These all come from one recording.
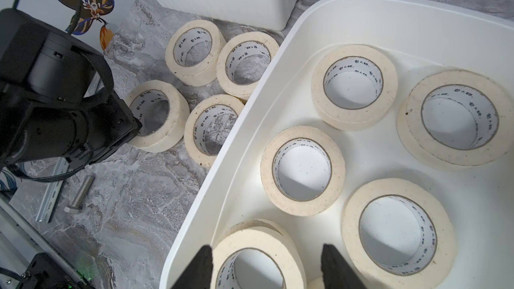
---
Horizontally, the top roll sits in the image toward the right.
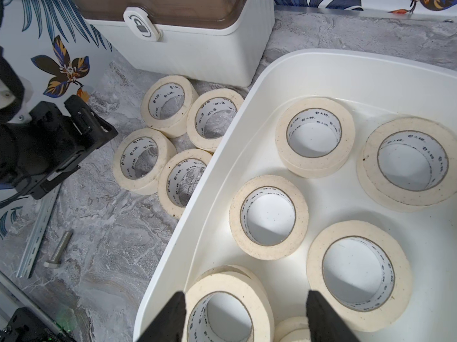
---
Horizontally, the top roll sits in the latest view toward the right.
